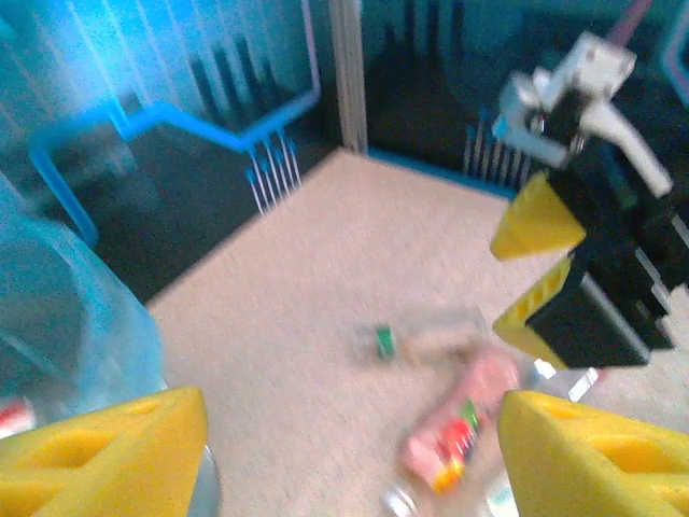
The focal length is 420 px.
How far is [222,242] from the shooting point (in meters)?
0.732

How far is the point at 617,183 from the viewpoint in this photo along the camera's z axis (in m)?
0.202

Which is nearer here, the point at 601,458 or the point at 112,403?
the point at 601,458

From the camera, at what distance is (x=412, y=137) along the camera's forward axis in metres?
0.844

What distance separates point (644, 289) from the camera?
18.1cm

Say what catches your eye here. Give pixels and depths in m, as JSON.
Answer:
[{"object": "bin wall", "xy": [65, 312], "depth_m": 0.380}, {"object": "blurred pink bottle", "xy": [463, 425], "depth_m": 0.414}]

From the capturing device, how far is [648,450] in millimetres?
67

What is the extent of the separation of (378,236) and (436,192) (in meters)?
0.160

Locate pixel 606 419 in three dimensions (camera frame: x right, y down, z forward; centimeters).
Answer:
(4.6, 2.9, 7.3)

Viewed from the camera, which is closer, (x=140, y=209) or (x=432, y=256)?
(x=140, y=209)

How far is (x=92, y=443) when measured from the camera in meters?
0.070

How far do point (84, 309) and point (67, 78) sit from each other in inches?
12.97

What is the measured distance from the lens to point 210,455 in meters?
0.450

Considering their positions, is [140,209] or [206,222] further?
[206,222]

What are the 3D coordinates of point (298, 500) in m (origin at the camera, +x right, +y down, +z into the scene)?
(-0.048, 0.256, 0.439)

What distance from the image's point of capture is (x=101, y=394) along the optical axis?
0.230 metres

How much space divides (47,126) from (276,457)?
1.468ft

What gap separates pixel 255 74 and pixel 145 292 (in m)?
0.381
